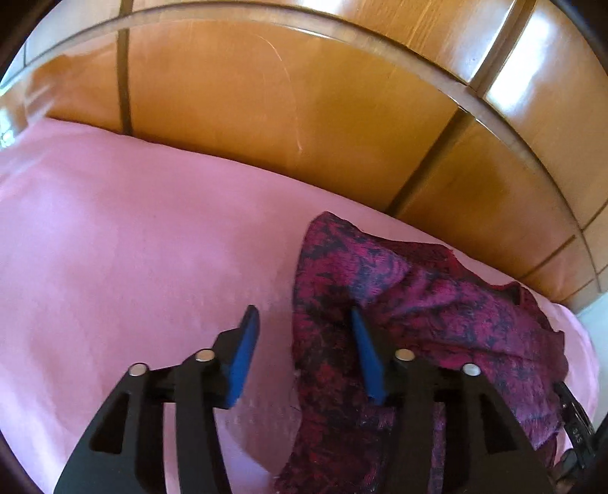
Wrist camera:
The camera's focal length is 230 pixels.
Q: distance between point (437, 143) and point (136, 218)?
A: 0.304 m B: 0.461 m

A: 0.304 m

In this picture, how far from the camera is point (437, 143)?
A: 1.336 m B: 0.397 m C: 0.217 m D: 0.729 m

C: 0.217 m

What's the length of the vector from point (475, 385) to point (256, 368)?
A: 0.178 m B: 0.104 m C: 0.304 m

B: 0.104 m

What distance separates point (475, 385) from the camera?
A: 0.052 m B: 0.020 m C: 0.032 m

A: 0.052 m

